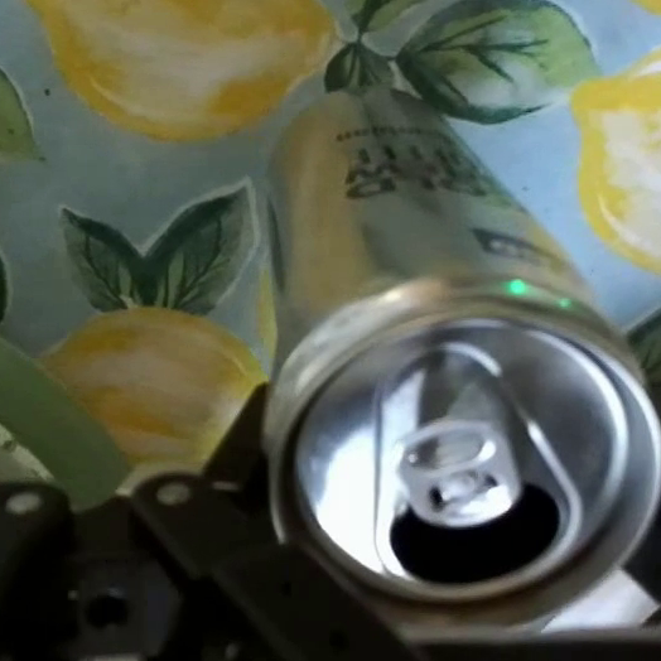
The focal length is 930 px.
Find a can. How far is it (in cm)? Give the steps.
Pixel: (464, 435)
Endpoints: (279, 360), (637, 366)
Span in the image = sqrt((637 - 279)^2 + (366 - 360)^2) = 358 px
Actual span ≈ 5.1 cm
Depth = focal length * actual span / span in the image = 930 * 5.1 / 358 = 13.2 cm
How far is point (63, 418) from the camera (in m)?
0.217
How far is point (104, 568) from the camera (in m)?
0.114
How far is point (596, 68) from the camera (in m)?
0.261
